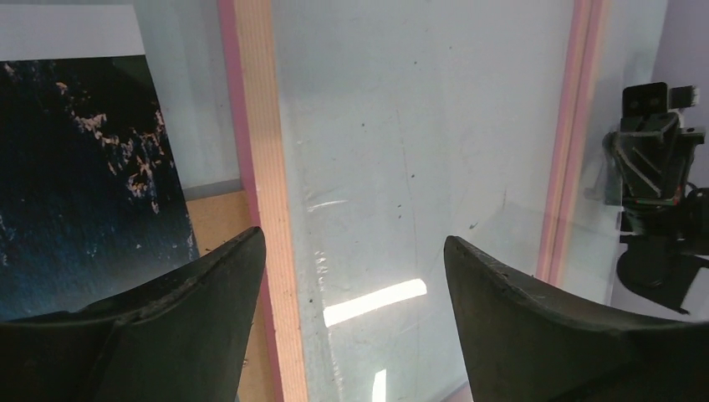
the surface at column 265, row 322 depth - 20 cm
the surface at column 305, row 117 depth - 19 cm
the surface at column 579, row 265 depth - 48 cm
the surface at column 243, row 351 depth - 13 cm
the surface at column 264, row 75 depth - 16 cm
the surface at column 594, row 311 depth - 7 cm
